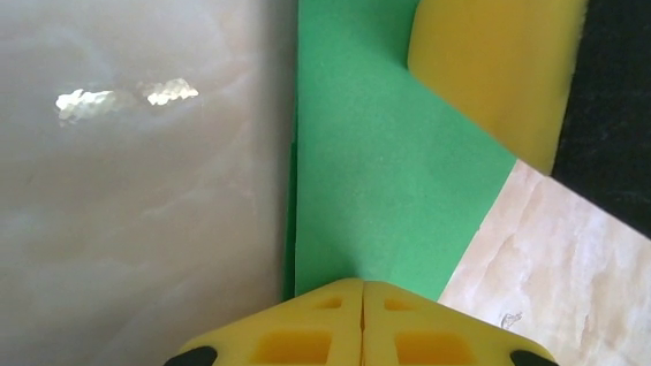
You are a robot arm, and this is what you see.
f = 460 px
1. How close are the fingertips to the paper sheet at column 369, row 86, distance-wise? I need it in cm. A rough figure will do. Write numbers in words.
Four centimetres
